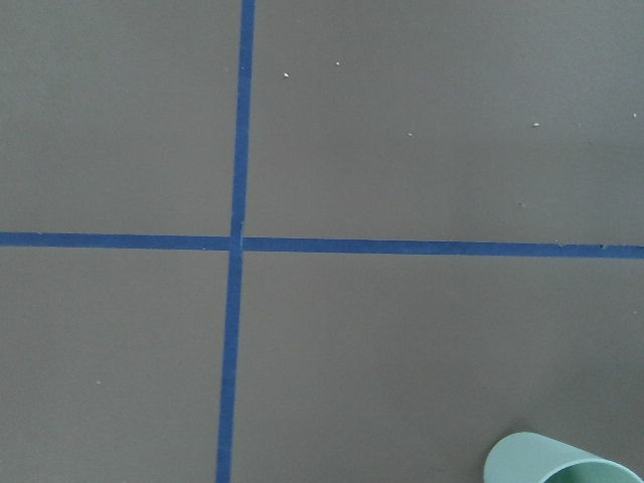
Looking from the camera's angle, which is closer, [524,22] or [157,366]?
[157,366]

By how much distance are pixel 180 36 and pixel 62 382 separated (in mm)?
264

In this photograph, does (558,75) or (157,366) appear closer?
(157,366)

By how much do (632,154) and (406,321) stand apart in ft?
0.69

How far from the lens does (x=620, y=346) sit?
13.20 inches

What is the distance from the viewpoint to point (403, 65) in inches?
13.80

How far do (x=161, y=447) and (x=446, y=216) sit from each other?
10.17 inches

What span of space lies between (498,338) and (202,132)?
0.857ft

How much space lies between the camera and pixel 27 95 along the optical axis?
34.2cm

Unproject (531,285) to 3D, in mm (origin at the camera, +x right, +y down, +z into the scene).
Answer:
(152, 30, 338)

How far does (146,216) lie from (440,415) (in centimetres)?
25.2

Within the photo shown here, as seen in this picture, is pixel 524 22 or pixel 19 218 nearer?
pixel 19 218

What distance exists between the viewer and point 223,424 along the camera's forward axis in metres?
0.33

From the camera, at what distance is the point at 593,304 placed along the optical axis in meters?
0.34

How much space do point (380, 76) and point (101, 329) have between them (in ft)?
0.90

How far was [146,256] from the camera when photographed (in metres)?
0.33

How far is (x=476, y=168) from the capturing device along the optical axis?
13.58 inches

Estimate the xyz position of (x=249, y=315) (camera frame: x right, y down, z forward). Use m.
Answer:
(-0.052, 0.051, 0.332)

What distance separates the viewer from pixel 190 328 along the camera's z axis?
13.00 inches

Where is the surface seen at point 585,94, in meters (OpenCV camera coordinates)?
(0.198, -0.113, 0.351)

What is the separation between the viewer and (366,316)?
0.33 metres
